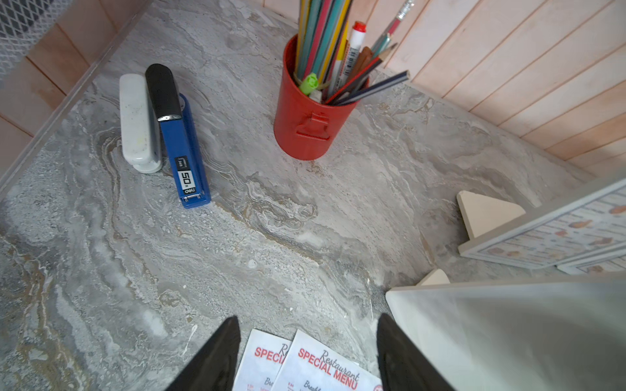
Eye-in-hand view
> How far ahead, along the approach direction, is the red pencil cup at 311,125 from the gripper fingers? No need to be exact.
about 0.19 metres
> What planar nudge makes the fingers point straight at the red pencil cup at 311,125? No need to be exact.
right by 0.00 metres; up by 0.05 metres
